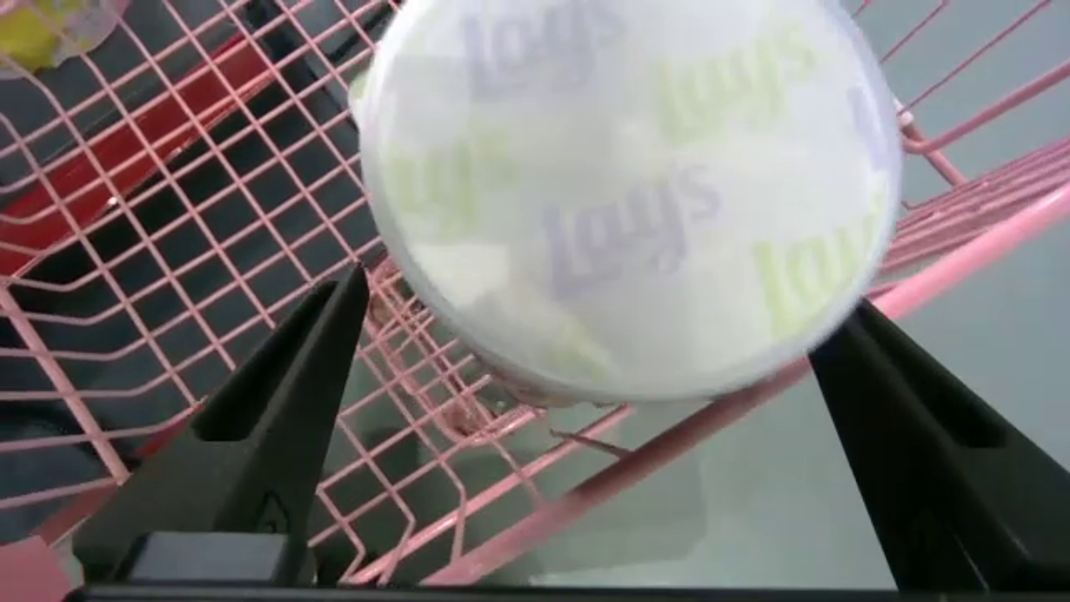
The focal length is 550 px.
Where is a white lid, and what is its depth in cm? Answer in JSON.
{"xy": [632, 159], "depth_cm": 7.3}
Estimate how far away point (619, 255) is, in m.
0.070
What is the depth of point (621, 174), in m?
0.072
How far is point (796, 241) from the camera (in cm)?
7.1
